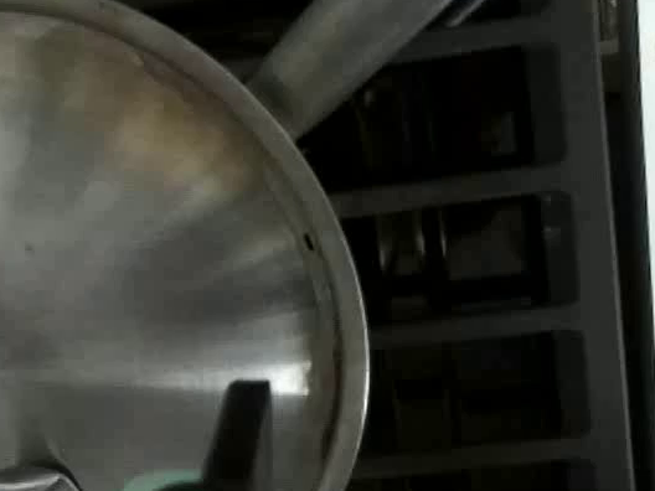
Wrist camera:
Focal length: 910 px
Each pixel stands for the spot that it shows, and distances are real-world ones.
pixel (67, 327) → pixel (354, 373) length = 7 centimetres
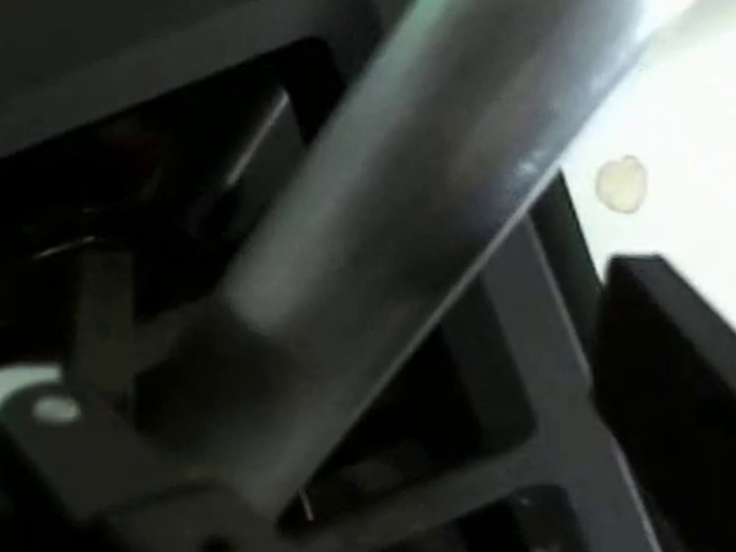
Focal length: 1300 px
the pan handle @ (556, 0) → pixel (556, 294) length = 14 centimetres
